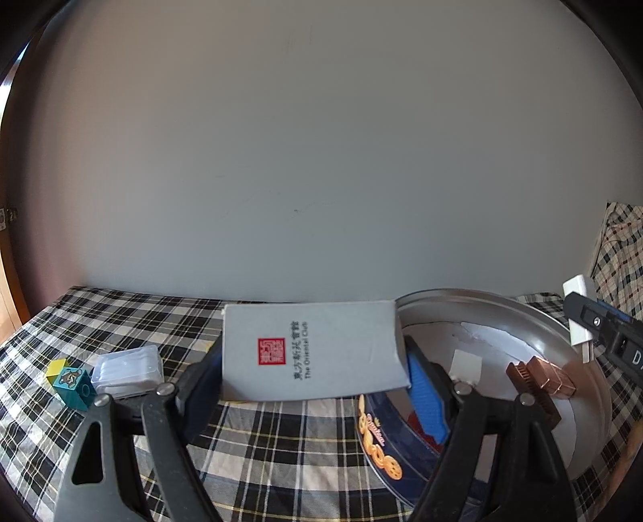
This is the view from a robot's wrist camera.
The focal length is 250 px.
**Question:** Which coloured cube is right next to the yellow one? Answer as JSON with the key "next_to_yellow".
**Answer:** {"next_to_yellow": "teal cube"}

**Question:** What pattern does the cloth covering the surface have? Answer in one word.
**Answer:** checked

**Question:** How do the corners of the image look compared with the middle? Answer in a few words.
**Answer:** Darker at the top corners

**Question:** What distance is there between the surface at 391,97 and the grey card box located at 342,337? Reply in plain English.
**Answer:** Roughly 331 millimeters.

